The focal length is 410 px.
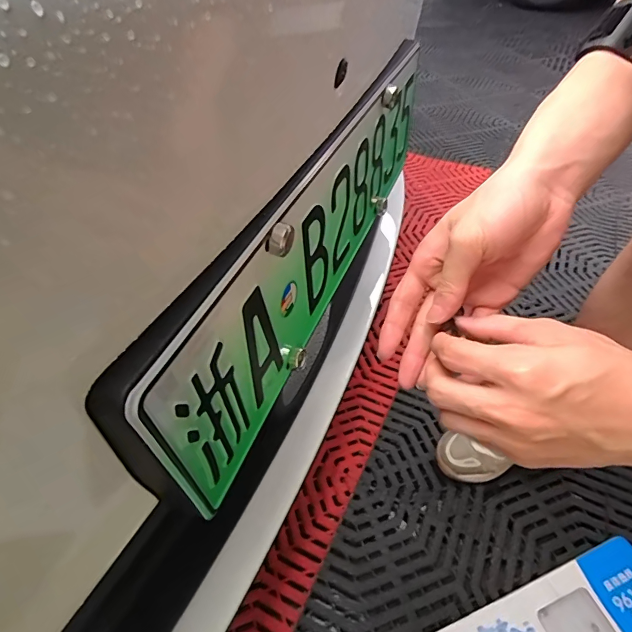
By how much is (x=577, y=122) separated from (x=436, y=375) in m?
0.18

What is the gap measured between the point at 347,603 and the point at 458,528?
0.21 m

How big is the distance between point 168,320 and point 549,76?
2386 millimetres

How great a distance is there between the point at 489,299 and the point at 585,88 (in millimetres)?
145

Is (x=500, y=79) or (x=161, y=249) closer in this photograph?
(x=161, y=249)

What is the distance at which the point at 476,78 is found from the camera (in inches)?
74.50

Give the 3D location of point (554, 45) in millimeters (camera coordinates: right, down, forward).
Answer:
(1238, -1399, 2143)

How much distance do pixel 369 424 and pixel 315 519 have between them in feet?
0.65

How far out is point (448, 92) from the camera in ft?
5.84

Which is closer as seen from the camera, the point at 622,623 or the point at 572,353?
the point at 572,353

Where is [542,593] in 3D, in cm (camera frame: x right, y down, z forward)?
(32.1, 39.2, 56.9)

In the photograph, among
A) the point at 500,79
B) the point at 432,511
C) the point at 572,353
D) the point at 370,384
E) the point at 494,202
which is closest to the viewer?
the point at 572,353

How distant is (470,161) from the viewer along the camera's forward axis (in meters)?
1.42

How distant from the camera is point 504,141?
1.53m

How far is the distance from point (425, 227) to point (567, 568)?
0.87m

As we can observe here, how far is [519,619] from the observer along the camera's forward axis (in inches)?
21.60

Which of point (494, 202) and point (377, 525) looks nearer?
point (494, 202)

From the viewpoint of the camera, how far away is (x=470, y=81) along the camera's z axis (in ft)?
6.15

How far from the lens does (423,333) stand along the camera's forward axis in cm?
29.8

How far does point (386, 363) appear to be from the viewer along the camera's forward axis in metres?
0.88

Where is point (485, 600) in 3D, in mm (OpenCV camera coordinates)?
(248, 414, 588)

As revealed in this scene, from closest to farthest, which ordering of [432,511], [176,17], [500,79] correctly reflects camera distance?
[176,17] → [432,511] → [500,79]

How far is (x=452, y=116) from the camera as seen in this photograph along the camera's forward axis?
1658 millimetres
